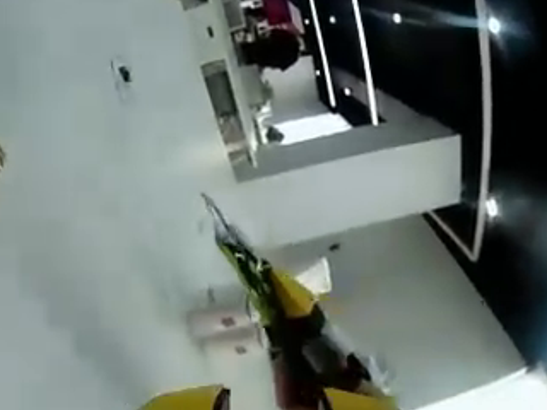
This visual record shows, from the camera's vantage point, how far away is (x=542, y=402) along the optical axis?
75.24 inches

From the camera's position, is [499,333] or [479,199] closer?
[499,333]

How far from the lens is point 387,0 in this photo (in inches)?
144.09

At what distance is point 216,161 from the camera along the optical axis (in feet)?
3.14

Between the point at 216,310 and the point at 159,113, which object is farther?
the point at 159,113

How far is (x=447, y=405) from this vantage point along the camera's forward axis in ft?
7.15

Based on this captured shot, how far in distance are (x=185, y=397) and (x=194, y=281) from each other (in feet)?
1.41

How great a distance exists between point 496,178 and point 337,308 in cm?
185.5

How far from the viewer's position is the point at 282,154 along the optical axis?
3.15m

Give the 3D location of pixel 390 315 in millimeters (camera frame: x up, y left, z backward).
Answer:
(-969, -1039, -2983)

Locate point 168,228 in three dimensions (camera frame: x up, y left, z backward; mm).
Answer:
(-30, 138, -462)

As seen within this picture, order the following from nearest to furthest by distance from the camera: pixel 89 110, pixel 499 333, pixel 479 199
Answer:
pixel 89 110 → pixel 499 333 → pixel 479 199

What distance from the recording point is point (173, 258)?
1.474 feet

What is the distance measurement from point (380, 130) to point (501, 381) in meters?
2.43

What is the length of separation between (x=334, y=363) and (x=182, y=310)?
8.67 inches

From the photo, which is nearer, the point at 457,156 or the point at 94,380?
the point at 94,380

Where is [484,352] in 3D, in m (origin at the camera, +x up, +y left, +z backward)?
(-1.201, -1.755, -2.446)

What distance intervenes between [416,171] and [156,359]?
2964mm

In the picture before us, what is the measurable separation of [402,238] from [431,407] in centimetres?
193.3

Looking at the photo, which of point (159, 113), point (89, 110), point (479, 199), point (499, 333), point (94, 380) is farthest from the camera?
point (479, 199)

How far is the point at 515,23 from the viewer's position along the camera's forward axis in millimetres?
1917

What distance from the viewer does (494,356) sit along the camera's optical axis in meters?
2.39

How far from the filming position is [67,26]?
0.28 metres
